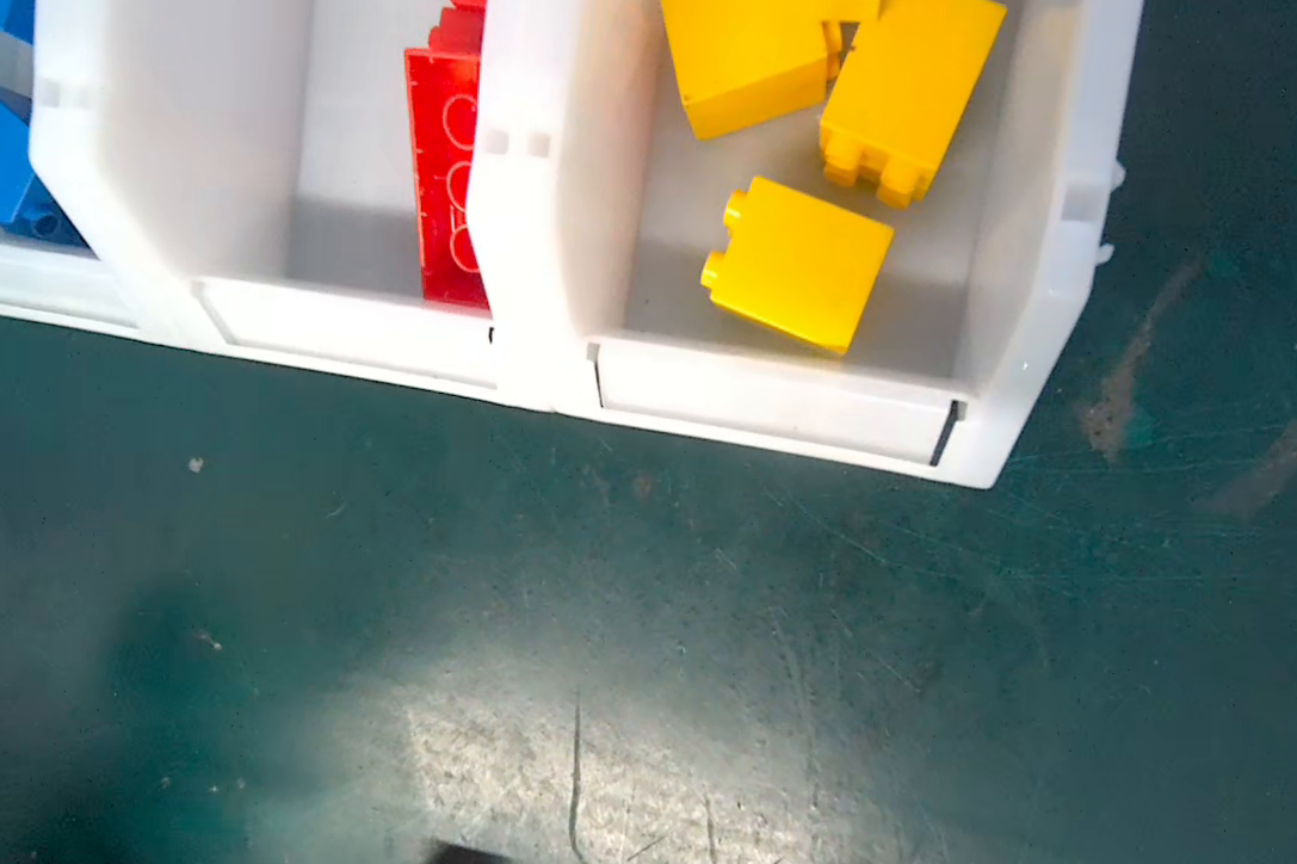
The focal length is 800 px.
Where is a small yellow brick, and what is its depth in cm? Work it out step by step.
Position in the image: (754, 57)
Edge pixels: (673, 61), (803, 15)
Size in the image = √((803 - 673)² + (61 - 15)²) = 138 px
True size ≈ 3.4 cm
Distance from the camera = focal length · true size / size in the image = 800 · 3.4 / 138 = 19.7 cm
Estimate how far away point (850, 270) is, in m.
0.205
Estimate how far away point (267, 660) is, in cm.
29.2
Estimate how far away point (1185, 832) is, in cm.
23.1
